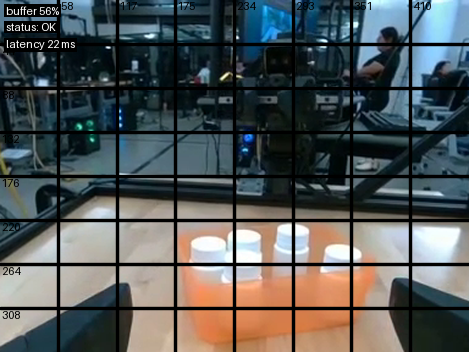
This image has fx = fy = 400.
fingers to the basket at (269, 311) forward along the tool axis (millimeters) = 220
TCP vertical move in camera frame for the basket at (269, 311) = down
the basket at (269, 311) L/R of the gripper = right
